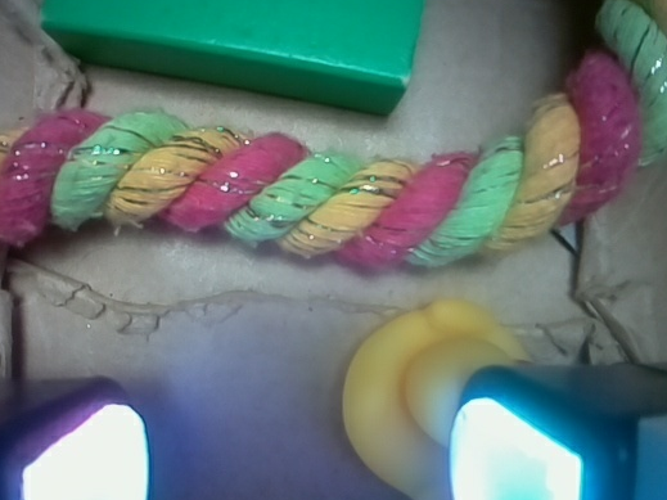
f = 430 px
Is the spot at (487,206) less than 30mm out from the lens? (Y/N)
N
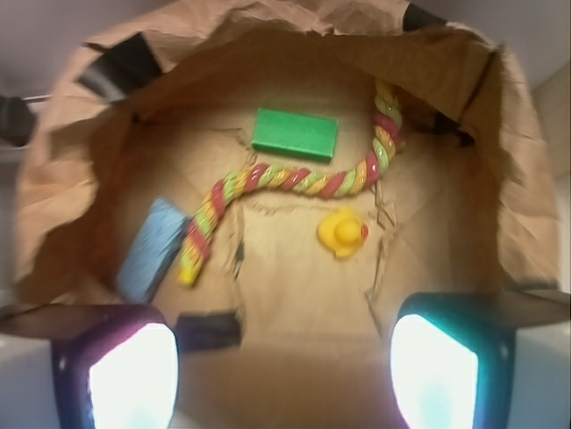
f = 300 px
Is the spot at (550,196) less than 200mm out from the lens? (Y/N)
Y
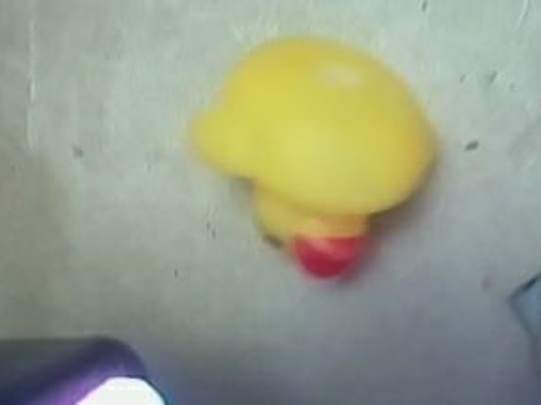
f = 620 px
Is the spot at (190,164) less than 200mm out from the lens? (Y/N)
Y
